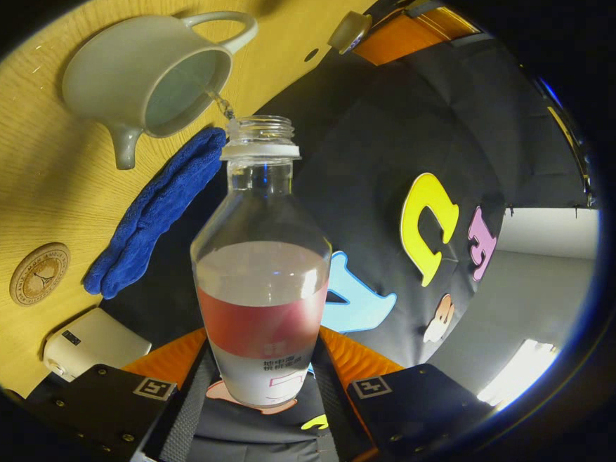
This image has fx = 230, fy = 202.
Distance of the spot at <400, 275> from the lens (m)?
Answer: about 0.586 m
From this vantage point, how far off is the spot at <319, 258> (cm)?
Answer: about 8.1 cm
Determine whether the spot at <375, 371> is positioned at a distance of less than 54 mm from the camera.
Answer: no
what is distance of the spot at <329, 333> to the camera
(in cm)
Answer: about 11.8 cm
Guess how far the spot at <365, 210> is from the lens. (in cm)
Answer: about 52.9 cm
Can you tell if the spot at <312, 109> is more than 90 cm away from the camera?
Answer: no
